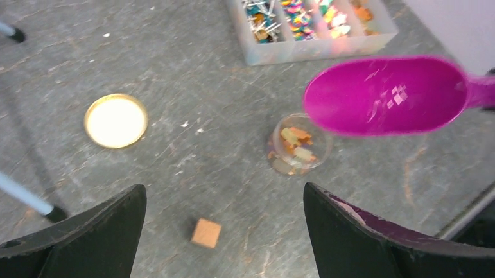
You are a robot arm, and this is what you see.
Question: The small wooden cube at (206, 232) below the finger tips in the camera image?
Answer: yes

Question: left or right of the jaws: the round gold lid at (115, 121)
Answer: left

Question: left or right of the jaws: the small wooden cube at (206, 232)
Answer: left

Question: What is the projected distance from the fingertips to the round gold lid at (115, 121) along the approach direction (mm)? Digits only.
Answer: 215

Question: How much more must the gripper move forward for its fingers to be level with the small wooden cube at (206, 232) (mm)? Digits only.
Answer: 66

